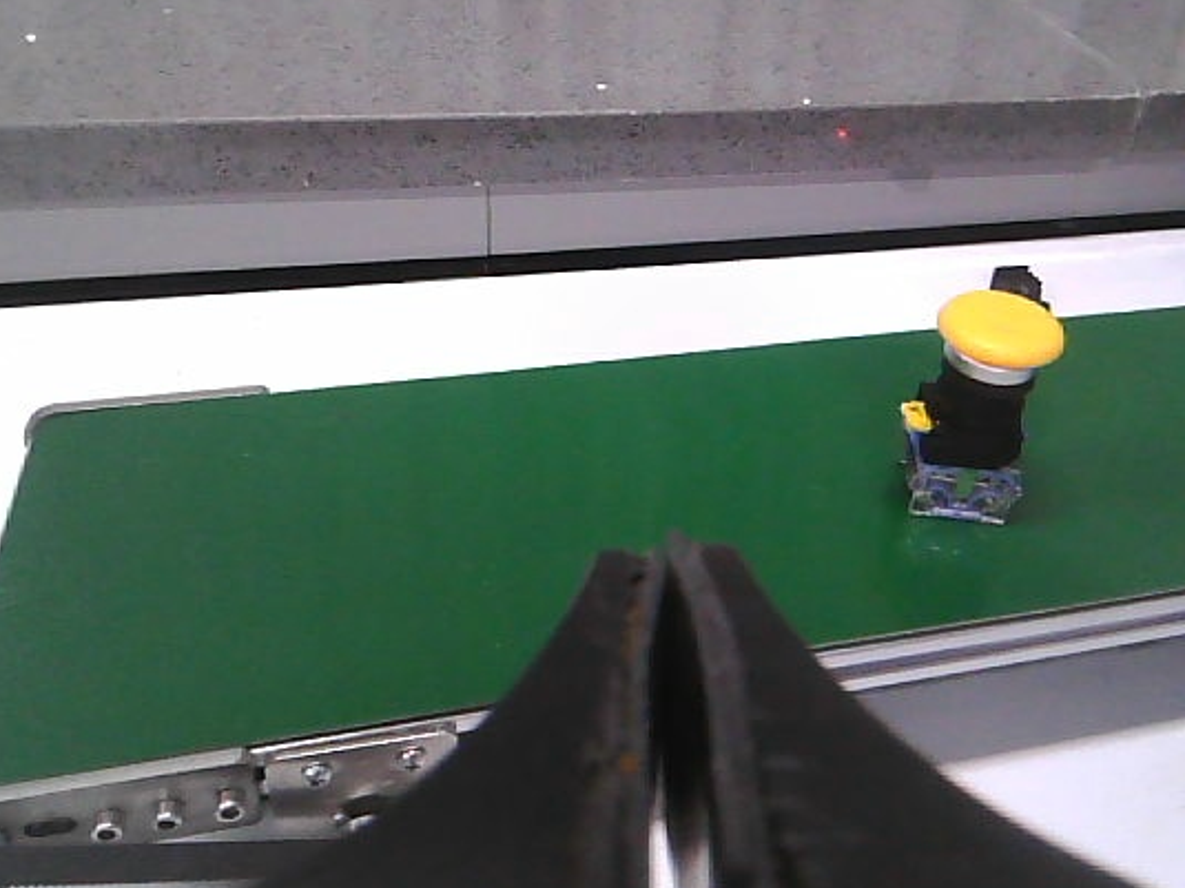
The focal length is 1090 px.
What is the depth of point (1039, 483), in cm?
39.3
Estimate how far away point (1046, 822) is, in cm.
35.9
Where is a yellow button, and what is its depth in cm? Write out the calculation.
Position in the image: (997, 328)
Edge pixels: (941, 310), (1061, 349)
Size in pixels = √((1061 − 941)² + (349 − 310)²) = 126 px
Real size ≈ 4.0 cm
Depth = focal length × real size / size in pixels = 1090 × 4.0 / 126 = 34.6 cm
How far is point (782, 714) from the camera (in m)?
0.077
